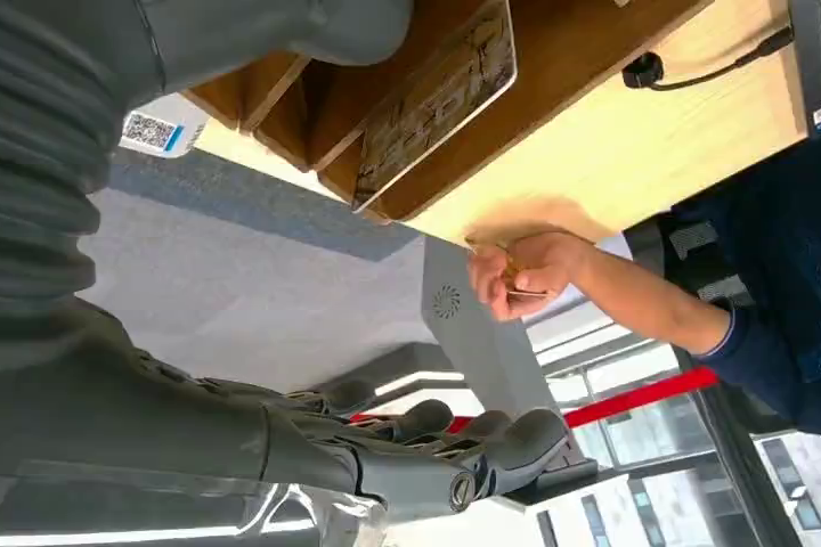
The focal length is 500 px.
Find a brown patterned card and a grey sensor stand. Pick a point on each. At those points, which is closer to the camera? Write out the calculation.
Brown patterned card: at (441, 97), depth ≈ 12.0 cm
Grey sensor stand: at (470, 326), depth ≈ 129.1 cm
Depths: 12.0 < 129.1
Closer to the camera: brown patterned card
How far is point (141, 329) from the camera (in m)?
2.37
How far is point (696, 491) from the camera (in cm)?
323.6
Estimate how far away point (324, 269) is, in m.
2.19
